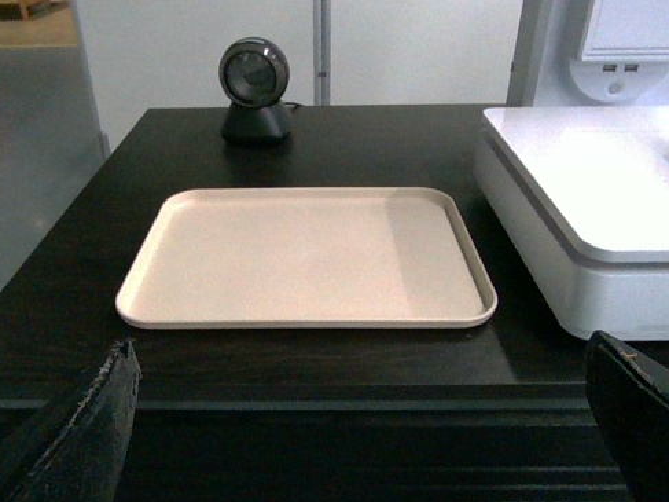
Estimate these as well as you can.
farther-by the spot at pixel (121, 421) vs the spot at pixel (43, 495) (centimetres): 2.2
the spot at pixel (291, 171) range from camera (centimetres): 66.6
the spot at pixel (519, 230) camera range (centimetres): 47.1
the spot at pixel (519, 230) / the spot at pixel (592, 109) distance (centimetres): 21.5
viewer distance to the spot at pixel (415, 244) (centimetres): 52.3
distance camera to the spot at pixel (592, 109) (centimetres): 59.1
